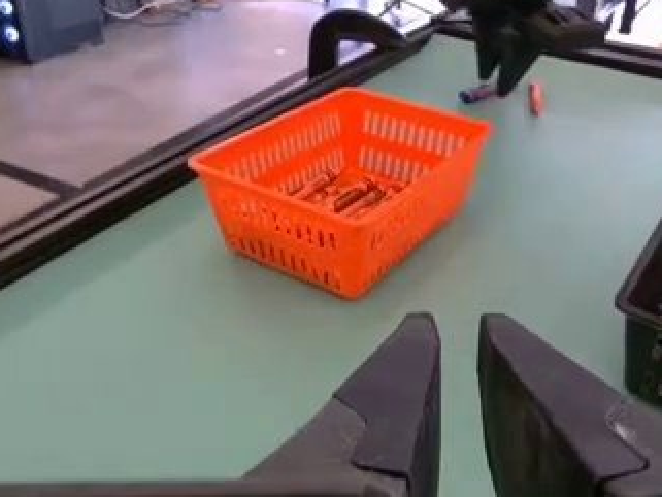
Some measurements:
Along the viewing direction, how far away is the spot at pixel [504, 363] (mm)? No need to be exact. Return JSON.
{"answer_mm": 84}

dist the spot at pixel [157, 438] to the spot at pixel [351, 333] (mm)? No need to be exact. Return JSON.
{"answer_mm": 104}

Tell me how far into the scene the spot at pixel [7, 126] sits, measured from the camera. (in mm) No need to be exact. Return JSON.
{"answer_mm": 2360}

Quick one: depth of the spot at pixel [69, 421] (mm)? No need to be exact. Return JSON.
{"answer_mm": 287}

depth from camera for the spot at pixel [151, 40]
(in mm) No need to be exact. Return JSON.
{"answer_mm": 3194}

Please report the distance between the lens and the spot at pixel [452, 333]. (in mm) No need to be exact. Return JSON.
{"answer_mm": 336}

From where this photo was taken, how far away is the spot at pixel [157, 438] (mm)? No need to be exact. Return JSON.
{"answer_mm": 278}

